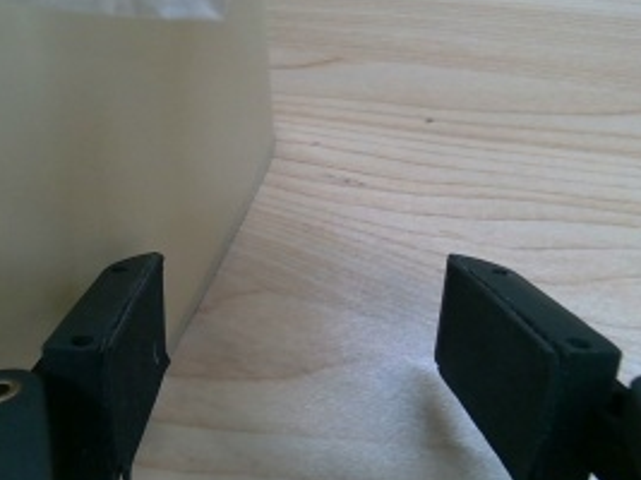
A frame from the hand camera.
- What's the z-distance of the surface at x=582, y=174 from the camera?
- about 15.3cm
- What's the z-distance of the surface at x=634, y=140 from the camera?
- about 15.9cm
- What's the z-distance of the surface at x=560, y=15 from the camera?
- about 19.5cm
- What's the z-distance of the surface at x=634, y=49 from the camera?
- about 18.2cm
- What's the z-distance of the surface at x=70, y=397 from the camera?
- about 6.3cm
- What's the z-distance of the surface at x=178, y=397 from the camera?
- about 11.8cm
